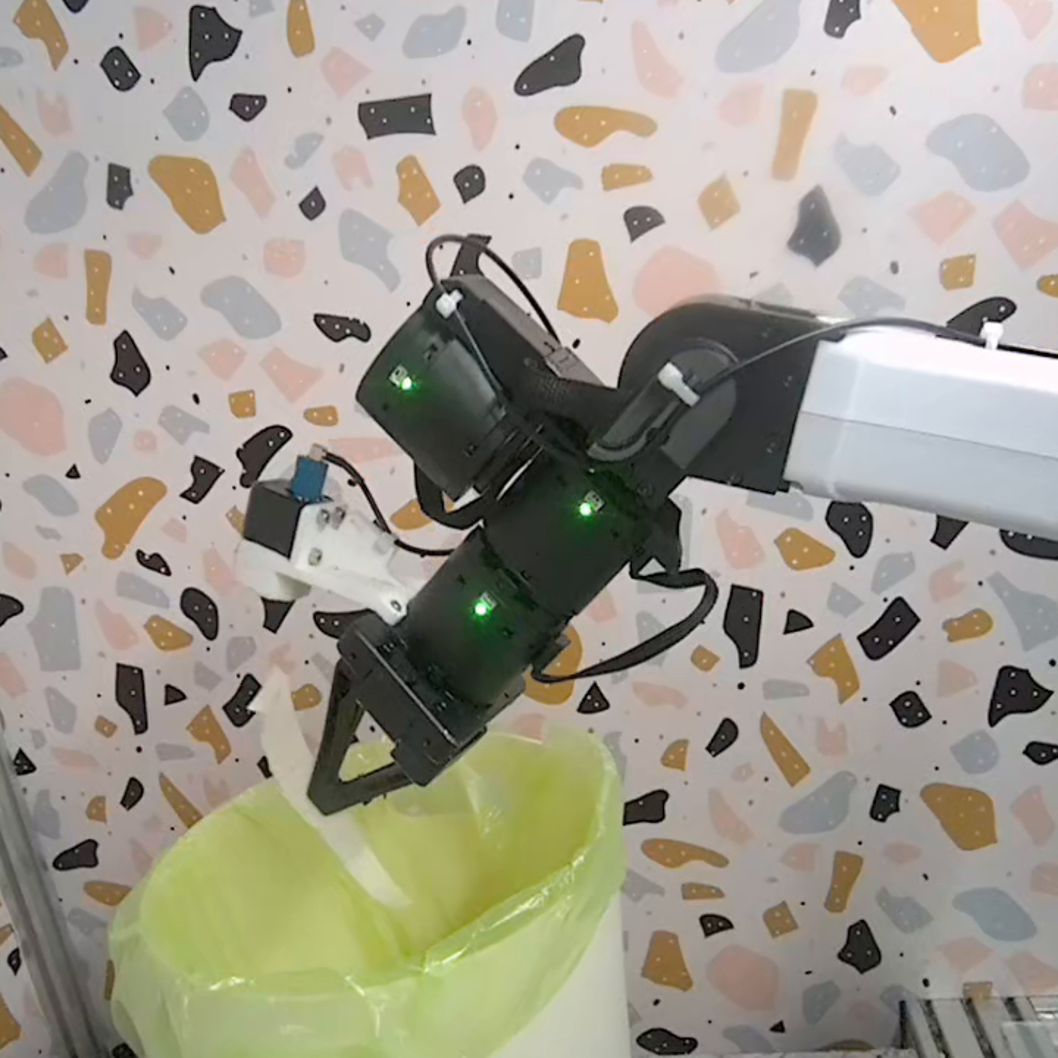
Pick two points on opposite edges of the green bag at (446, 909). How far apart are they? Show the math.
True size: about 24.2 cm
Endpoints: (135, 1049), (620, 832)
Size in the image = sqrt((620 - 135)^2 + (1049 - 832)^2) = 531 px
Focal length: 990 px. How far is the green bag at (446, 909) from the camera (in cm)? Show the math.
Distance from the camera = focal length * true size / size in the image = 990 * 24.2 / 531 = 45.1 cm
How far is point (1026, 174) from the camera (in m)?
0.61
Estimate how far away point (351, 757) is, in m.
0.48
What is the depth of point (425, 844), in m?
0.67
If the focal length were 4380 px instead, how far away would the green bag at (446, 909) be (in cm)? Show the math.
Distance from the camera = focal length * true size / size in the image = 4380 * 24.2 / 531 = 199.6 cm
